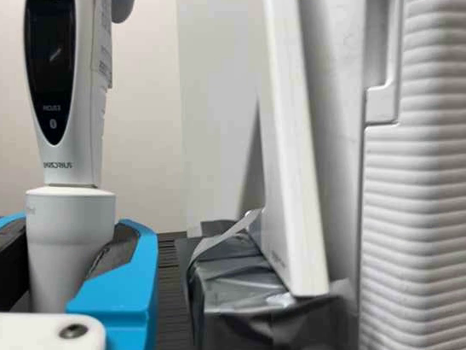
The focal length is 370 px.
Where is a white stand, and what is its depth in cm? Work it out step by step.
Pixel: (69, 218)
Endpoints: (28, 249), (100, 249)
Span in pixels = 100 − 28 = 72 px
Real span ≈ 2.0 cm
Depth = focal length × real span / span in pixels = 370 × 2.0 / 72 = 10.3 cm
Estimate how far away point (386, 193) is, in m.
0.211
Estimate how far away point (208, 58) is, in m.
0.418
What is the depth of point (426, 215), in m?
0.196
